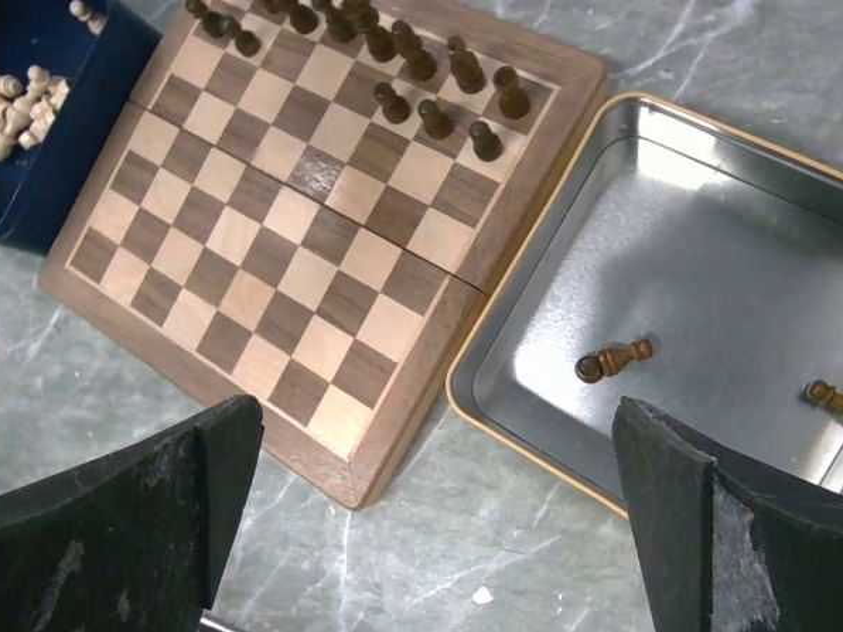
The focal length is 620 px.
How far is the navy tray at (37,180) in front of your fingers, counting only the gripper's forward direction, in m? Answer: 0.251 metres
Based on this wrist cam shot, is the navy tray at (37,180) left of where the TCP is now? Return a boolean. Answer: true
